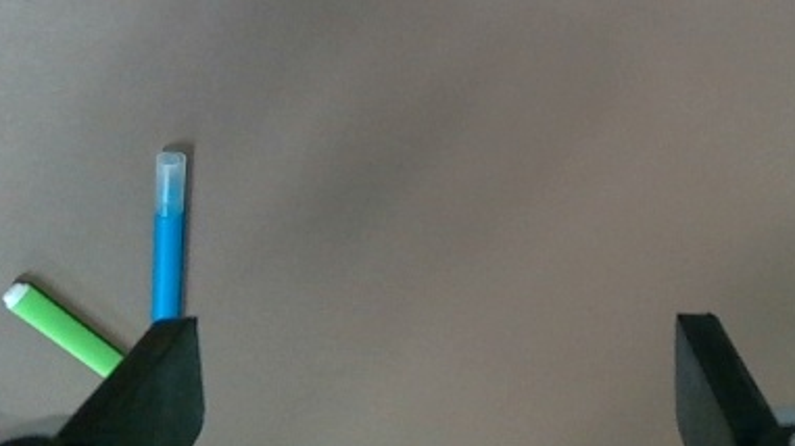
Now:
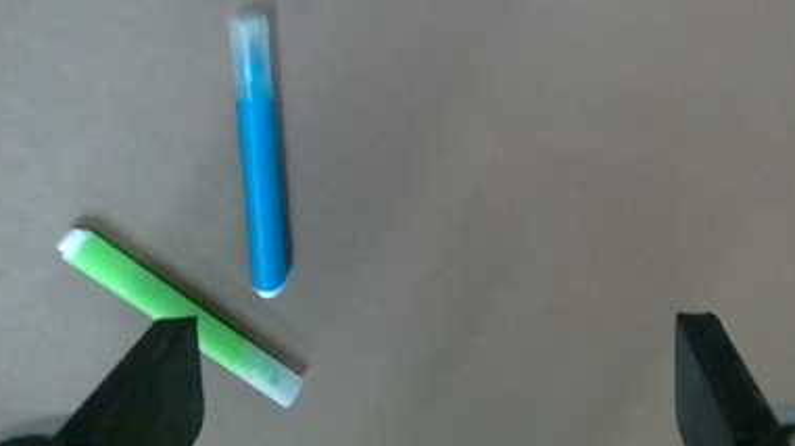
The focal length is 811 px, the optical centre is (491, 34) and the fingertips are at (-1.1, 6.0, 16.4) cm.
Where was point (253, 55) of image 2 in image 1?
[172, 181]
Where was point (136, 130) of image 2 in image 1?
[73, 219]
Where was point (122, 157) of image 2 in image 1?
[59, 236]
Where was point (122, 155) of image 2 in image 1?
[60, 235]
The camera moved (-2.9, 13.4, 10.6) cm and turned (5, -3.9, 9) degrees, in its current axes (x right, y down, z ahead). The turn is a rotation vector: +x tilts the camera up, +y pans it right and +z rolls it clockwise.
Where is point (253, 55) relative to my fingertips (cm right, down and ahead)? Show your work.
Same point in image 1: (172, 181)
Lens distortion: small
Corrected for the turn = (172, 181) rotated by (-5, 3.9, -9) degrees = (260, 295)
Disparity in y = 295 − 55 = 240 px
Pixels from centre = 295 − 34 = 261 px
Depth = (focal length × move down − pixels from centre × move ahead) / disparity = (811 × 13.4 − 261 × 10.6) / 240 = (10867.4 − 2766.6) / 240 = 8100.8 / 240 = 33.8 cm
Right of the camera = (x − centre x) × depth / focal length = (253 − 491) × 33.8 / 811 = -9.9 cm
Down from the camera = (y − centre y) × depth / focal length = (55 − 34) × 33.8 / 811 = 0.9 cm
From the fingertips = (right, down, depth) − fingertips = (-9.9, 0.9, 33.8) − (-1.1, 6.0, 16.4) = (-8.8, -5.1, 17.4) cm
Would the fingertips close on that exact spot? no
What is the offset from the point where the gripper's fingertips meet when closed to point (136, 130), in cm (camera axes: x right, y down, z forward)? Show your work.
Same point in image 1: (73, 219)
Lens distortion: small
Corrected for the turn = (73, 219) rotated by (-5, 3.9, -9) degrees = (169, 347)
Disparity in y = 347 − 130 = 217 px
Pixels from centre = 347 − 34 = 313 px
Depth = (focal length × move down − pixels from centre × move ahead) / disparity = (811 × 13.4 − 313 × 10.6) / 217 = (10867.4 − 3317.8) / 217 = 7549.6 / 217 = 34.8 cm
Right of the camera = (x − centre x) × depth / focal length = (136 − 491) × 34.8 / 811 = -15.2 cm
Down from the camera = (y − centre y) × depth / focal length = (130 − 34) × 34.8 / 811 = 4.1 cm
From the fingertips = (right, down, depth) − fingertips = (-15.2, 4.1, 34.8) − (-1.1, 6.0, 16.4) = (-14.1, -1.9, 18.4) cm
Would the fingertips close on that exact spot? no
